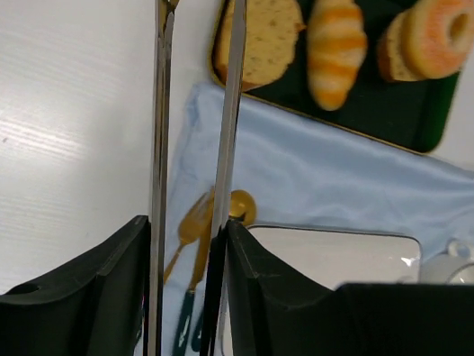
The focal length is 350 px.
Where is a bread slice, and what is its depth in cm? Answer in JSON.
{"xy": [394, 69], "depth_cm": 39.3}
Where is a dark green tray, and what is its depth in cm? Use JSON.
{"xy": [404, 114], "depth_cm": 42.7}
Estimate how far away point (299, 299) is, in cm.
4.0
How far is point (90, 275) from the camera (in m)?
0.084
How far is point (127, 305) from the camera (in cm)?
10.7
